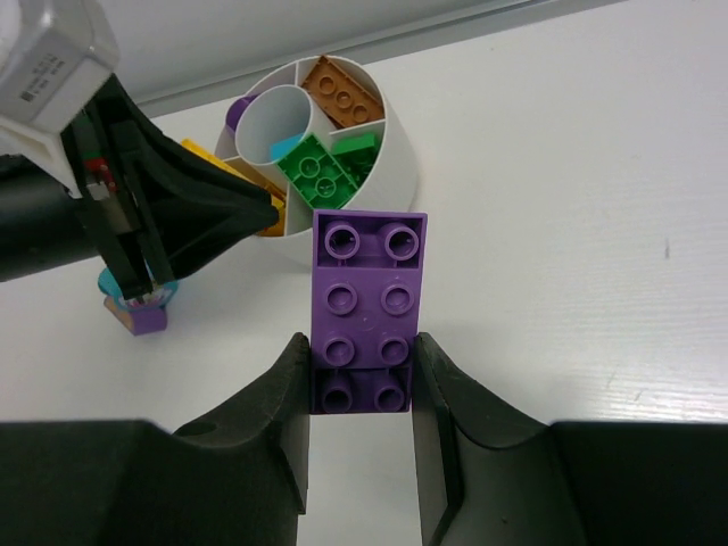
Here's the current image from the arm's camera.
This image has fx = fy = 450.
So how far away from us is the long purple brick seen at (366, 298) in this picture?
about 13.2 centimetres
So how far away from us is pixel (333, 464) in this picture?
about 34.0 centimetres
So how far away from us is the dish seen at (393, 159) in this picture?
about 30.8 centimetres
So how far away from us is pixel (123, 160) in this picture?
about 19.7 centimetres
So how far away from us is pixel (352, 363) in this picture?
about 13.7 centimetres
